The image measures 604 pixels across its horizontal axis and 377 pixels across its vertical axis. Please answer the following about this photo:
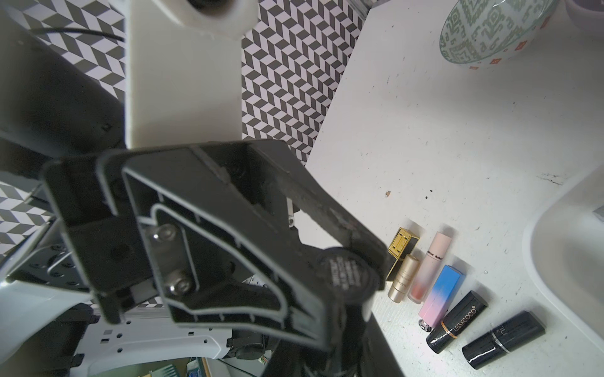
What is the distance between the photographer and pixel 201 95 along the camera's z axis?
0.088m

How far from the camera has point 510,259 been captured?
21.7 centimetres

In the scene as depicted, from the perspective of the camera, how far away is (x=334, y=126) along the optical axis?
20.70 inches

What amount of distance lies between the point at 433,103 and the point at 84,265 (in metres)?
0.399

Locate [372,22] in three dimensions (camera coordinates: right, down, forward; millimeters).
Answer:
(134, -398, 512)

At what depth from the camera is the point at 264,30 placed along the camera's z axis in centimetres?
47.9

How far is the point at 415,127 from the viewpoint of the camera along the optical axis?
1.123ft

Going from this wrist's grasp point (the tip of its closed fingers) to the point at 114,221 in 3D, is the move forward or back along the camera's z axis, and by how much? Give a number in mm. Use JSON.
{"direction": "back", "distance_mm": 22}

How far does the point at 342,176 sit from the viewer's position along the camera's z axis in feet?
1.487

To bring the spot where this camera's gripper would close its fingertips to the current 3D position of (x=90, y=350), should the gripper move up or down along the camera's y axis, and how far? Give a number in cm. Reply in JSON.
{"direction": "down", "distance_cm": 11.5}

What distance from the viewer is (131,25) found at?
0.216 feet

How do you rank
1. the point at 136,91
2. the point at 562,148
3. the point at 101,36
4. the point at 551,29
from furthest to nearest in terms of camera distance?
the point at 101,36 → the point at 551,29 → the point at 562,148 → the point at 136,91

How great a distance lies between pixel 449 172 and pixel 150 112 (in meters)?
0.316

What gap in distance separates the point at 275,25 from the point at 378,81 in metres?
0.270

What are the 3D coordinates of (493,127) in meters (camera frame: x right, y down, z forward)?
(0.214, -0.079, 0.257)

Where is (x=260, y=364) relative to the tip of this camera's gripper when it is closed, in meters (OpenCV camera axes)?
(-0.143, 0.330, 0.415)

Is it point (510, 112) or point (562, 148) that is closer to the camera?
point (562, 148)

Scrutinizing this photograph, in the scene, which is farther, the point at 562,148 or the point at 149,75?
the point at 562,148

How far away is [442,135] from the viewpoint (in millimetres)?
304

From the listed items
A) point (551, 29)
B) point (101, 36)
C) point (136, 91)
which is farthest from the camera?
point (101, 36)

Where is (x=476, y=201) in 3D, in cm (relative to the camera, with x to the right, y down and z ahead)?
(19.0, 0.5, 25.2)

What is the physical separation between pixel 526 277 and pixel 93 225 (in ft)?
1.035

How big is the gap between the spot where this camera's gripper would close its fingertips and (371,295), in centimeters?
4.8

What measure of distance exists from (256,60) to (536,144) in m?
0.523

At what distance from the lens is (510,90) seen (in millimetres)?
253

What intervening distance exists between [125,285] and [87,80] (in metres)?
0.114
